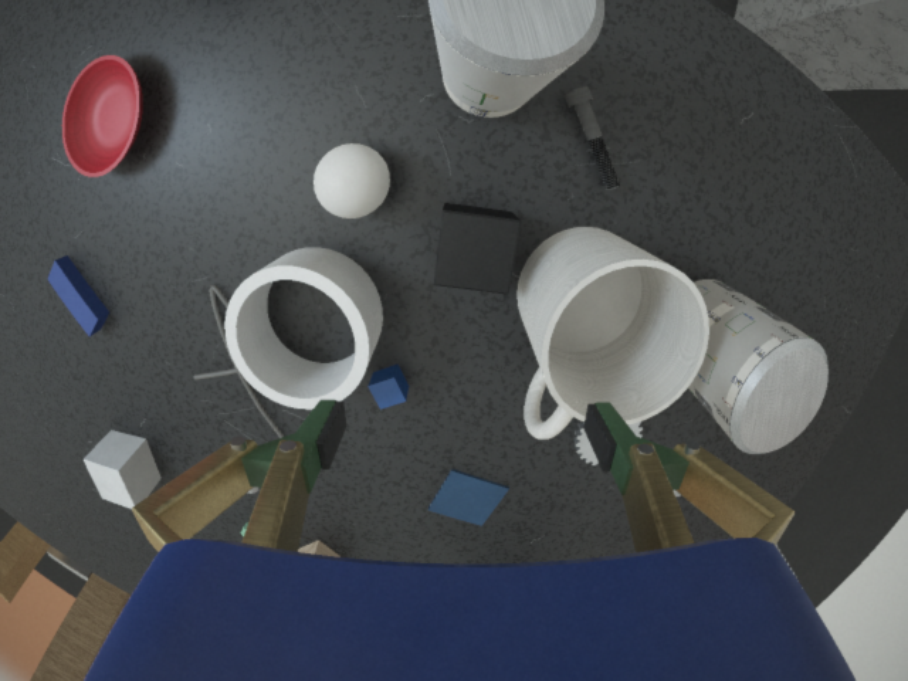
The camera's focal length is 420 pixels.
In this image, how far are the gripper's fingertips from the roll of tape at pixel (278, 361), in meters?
0.185m

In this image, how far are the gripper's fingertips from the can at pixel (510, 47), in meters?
0.112m

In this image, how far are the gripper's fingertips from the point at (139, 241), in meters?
0.287m

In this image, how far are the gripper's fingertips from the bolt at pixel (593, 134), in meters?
0.182m

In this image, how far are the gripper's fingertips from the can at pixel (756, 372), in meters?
0.151m

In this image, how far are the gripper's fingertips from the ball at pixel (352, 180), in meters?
0.137m

